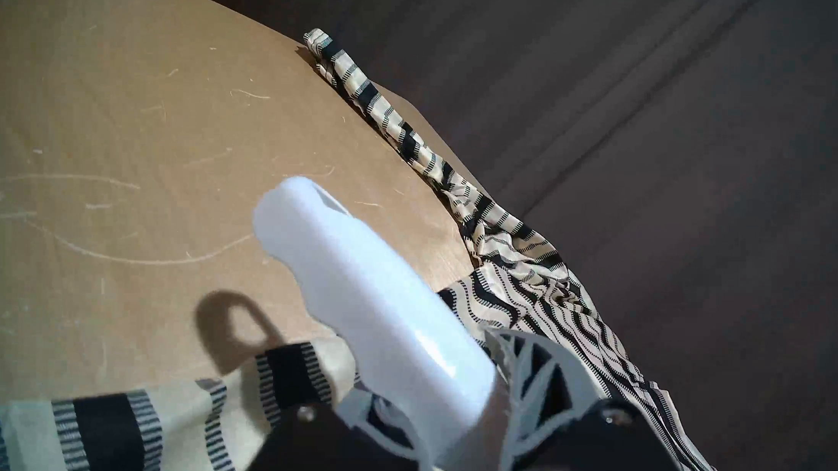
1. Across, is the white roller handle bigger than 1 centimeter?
yes
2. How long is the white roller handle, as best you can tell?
8.3 centimeters
